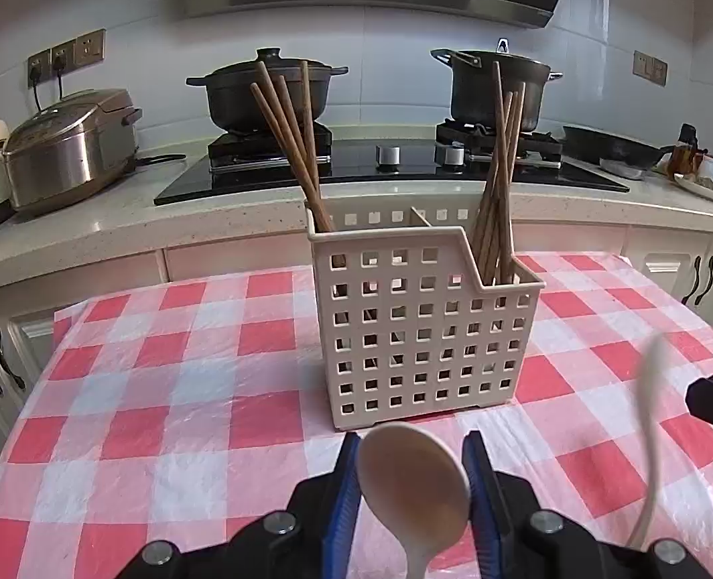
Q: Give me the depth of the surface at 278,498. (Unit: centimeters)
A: 23.3 centimeters
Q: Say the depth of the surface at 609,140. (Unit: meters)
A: 0.901 meters
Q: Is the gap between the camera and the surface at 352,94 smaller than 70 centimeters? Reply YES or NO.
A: NO
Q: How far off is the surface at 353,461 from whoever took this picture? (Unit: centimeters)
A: 11.0 centimeters
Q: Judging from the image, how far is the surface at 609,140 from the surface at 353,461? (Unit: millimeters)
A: 1126 millimeters
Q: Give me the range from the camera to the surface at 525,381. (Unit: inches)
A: 12.7 inches
